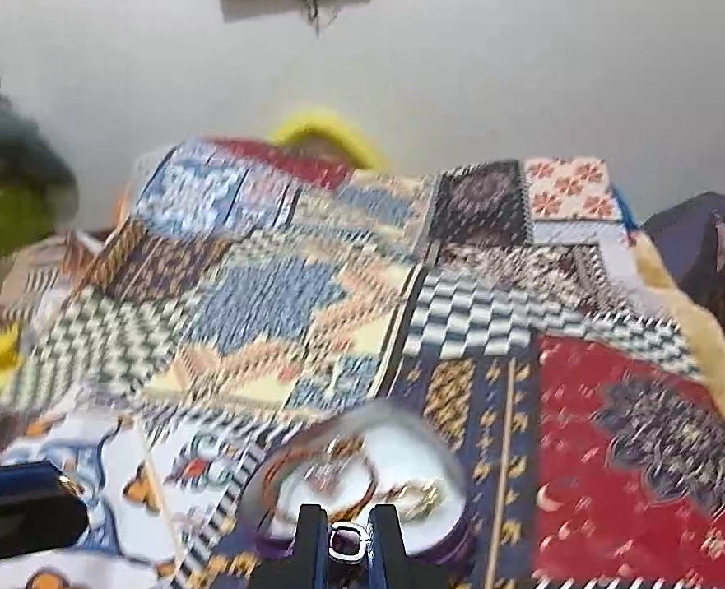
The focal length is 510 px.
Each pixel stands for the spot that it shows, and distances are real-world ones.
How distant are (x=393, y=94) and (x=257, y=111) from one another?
39.6cm

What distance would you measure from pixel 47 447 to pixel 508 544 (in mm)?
259

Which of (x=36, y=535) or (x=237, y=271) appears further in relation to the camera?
(x=237, y=271)

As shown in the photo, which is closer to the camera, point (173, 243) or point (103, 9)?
point (173, 243)

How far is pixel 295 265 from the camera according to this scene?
434 mm

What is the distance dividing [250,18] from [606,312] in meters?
1.281

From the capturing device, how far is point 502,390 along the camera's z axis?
28.3 centimetres

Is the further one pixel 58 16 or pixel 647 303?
pixel 58 16

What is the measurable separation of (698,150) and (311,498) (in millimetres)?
1556

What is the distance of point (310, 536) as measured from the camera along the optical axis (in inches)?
3.89

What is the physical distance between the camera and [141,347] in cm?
37.7

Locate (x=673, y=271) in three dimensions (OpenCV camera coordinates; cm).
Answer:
(81.8, -9.8, 116.9)

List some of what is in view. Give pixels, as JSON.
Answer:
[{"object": "small silver ring", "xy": [350, 542]}]

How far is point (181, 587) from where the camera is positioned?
0.193 meters

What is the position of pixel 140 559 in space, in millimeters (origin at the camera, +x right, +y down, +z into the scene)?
(-110, 126, 207)

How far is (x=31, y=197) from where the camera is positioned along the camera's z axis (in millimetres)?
1507

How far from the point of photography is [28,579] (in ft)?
0.554

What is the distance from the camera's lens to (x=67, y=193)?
5.284 ft
